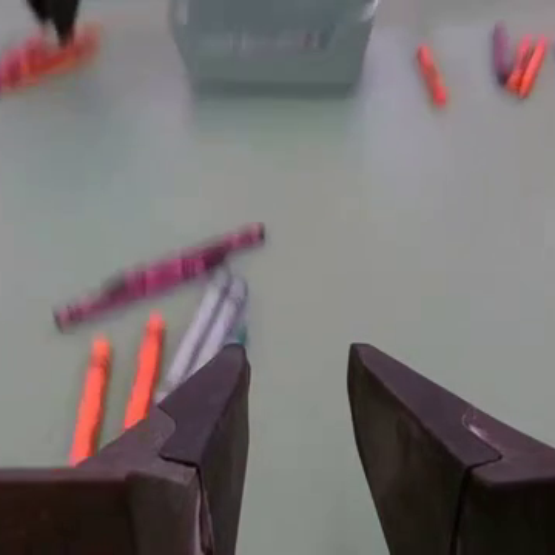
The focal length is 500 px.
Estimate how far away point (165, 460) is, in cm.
6.0
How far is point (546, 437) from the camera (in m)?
0.20
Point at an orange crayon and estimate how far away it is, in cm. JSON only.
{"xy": [150, 352], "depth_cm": 23.6}
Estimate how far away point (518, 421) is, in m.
0.21
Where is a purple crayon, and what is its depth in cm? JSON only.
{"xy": [150, 279], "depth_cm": 26.7}
